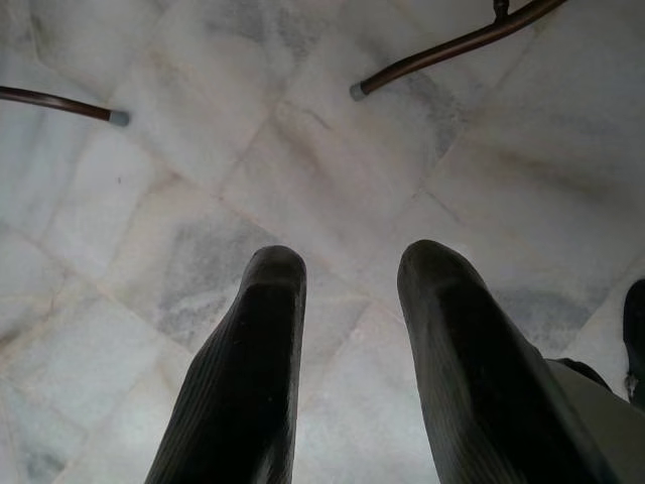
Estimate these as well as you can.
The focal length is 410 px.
Looking at this photo, what's the depth of the tiled floor at pixel (202, 132) in cm? Number only. -> 70.7
38 cm — is the spot at pixel (518, 132) closer than that to the camera? Write 1 for yes and 0 for no. -> 0
Which of the spot at pixel (619, 354) and the spot at pixel (182, 20) is the camera farther from? -> spot at pixel (182, 20)
What distance is there between the tiled floor at pixel (202, 132) and the spot at pixel (220, 127) in cm? Number only. -> 3.4
